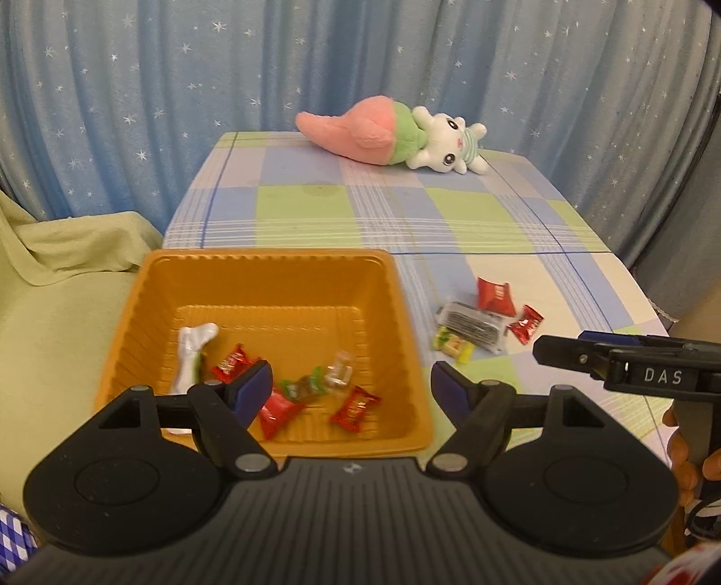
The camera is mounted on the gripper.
Estimate depth: the surface at (348, 215). Report lengths in m.
0.509

Looking at this photo, would you say the surface at (276, 362) is nearer to the camera than the surface at (209, 212)?
yes

Which sits further from the lens, the surface at (474, 287) or the surface at (116, 82)?
surface at (116, 82)

The surface at (506, 190) — depth? Report lengths in m.
0.637

